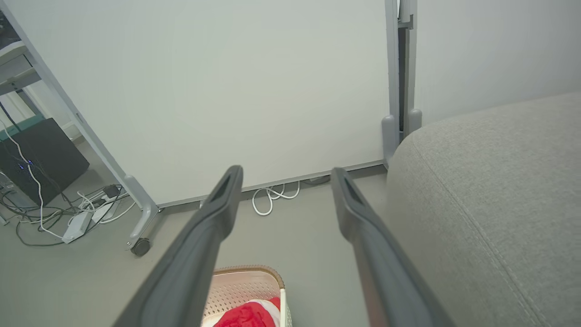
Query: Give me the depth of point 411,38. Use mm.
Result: About 559 millimeters.
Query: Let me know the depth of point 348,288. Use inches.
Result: About 20.9 inches.
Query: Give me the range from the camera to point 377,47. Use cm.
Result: About 57.4 centimeters.
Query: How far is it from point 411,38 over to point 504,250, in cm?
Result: About 55.3 centimeters.
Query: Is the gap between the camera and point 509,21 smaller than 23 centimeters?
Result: Nope.
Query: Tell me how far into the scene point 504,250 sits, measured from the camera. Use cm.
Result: About 19.7 centimeters.
